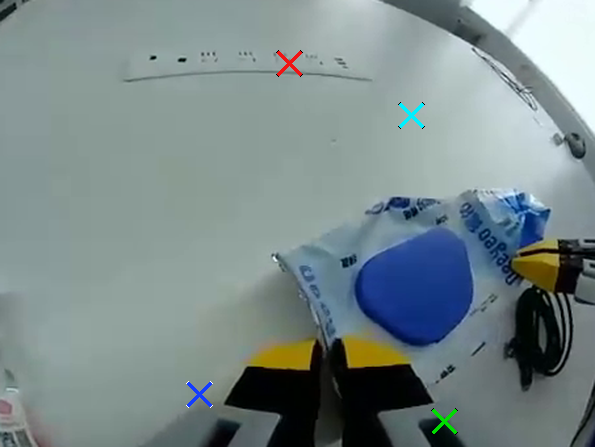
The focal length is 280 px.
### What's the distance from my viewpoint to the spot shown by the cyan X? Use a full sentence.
The spot shown by the cyan X has a depth from the camera of 11.6 inches.

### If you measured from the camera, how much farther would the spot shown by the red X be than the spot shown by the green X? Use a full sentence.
The spot shown by the red X sits deeper in the scene than the spot shown by the green X, by 8.7 inches.

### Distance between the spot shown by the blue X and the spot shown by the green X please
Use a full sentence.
The spot shown by the blue X and the spot shown by the green X are 4.3 inches apart.

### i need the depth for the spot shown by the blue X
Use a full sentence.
In camera coordinates, the spot shown by the blue X has a depth of 4.4 inches.

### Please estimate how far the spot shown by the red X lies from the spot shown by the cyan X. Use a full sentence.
Going straight from the spot shown by the red X to the spot shown by the cyan X covers 6.2 inches.

